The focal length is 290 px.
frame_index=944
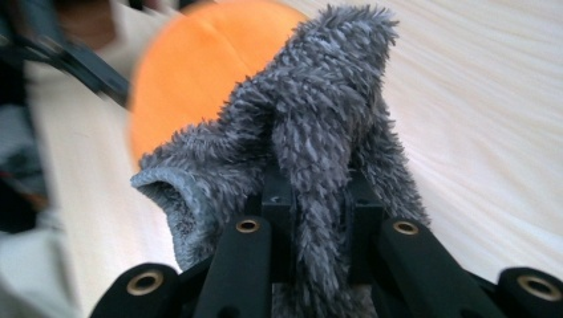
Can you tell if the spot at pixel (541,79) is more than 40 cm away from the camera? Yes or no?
No.
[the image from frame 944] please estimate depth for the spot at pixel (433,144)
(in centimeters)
About 18.9 cm.
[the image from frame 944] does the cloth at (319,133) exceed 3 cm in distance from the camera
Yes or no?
Yes.
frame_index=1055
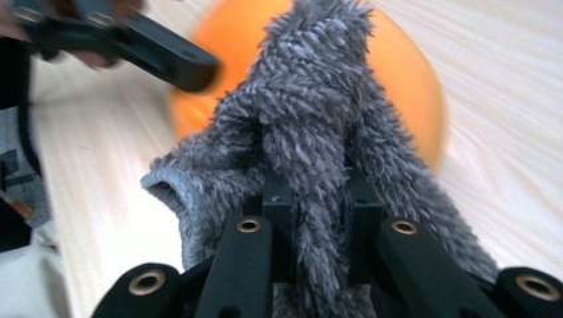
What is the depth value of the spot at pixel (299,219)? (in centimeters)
About 7.7 cm.
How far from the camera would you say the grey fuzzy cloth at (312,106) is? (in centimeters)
About 7.9 cm.
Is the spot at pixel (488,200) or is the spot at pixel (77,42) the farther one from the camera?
The spot at pixel (488,200).
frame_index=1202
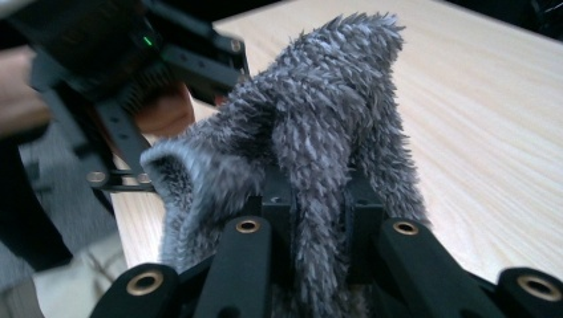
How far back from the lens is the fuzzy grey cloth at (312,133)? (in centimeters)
About 8.1 cm.
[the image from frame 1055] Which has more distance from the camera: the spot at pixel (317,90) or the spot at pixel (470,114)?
The spot at pixel (470,114).
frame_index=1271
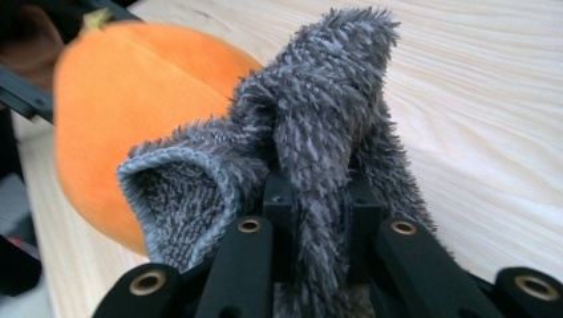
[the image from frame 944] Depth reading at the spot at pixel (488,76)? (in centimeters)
About 21.5 cm.
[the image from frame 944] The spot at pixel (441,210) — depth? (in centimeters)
About 16.5 cm.
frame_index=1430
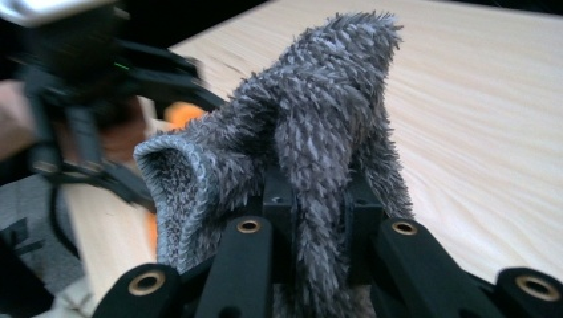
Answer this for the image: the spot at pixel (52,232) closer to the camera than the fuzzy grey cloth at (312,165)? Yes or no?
No.
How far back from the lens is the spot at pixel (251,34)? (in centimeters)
About 52.3 cm.
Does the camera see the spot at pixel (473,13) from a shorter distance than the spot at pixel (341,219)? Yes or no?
No.
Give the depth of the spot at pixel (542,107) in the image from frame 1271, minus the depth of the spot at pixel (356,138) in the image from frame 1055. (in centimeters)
7.8 cm.
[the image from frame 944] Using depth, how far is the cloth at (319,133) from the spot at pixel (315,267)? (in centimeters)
About 3.5 cm.
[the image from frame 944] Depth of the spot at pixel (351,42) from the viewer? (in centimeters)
About 8.1 cm.
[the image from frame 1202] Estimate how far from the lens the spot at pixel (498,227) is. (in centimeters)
About 23.2 cm.
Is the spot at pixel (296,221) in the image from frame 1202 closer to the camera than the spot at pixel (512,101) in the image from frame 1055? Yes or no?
Yes.
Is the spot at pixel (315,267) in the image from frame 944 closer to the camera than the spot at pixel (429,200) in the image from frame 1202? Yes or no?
Yes.
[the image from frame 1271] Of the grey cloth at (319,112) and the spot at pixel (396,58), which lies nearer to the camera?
The grey cloth at (319,112).
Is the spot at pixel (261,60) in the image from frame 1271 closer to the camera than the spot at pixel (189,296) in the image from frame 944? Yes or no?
No.
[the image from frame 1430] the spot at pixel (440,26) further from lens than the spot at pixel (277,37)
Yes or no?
No.
